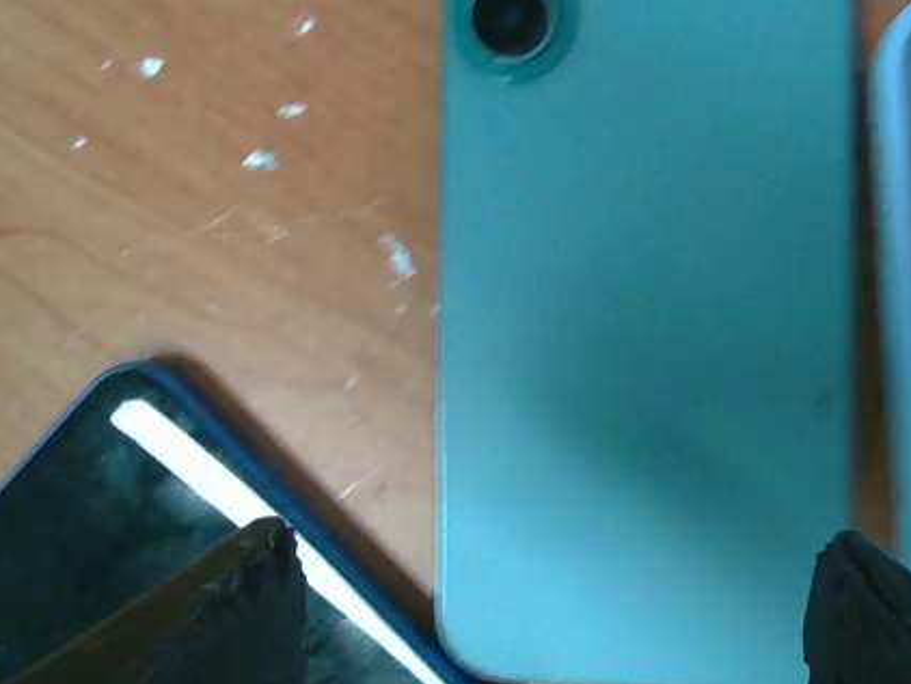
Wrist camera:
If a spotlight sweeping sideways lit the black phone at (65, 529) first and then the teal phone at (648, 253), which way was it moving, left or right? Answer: Right
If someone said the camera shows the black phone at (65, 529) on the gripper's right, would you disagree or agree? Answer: Disagree
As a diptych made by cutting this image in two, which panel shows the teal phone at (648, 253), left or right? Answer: Right
